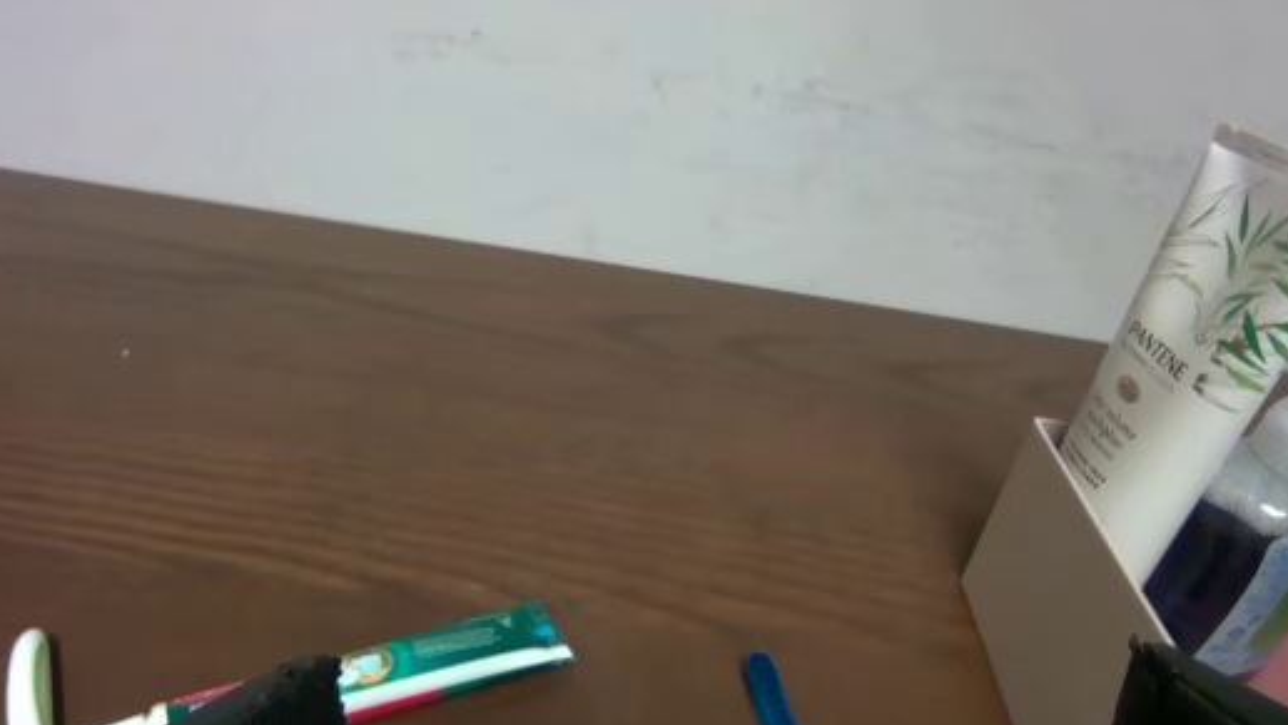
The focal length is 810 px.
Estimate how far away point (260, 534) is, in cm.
32.2
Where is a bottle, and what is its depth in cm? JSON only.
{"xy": [1284, 519], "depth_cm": 27.9}
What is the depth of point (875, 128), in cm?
55.3
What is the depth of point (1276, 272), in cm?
23.4
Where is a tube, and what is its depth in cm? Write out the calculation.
Position in the image: (1276, 220)
Edges: (1132, 301), (1267, 391)
Apparent size = sqrt((1267 - 1132)^2 + (391 - 301)^2) = 162 px
True size ≈ 5.1 cm
Depth = focal length * true size / apparent size = 810 * 5.1 / 162 = 25.5 cm
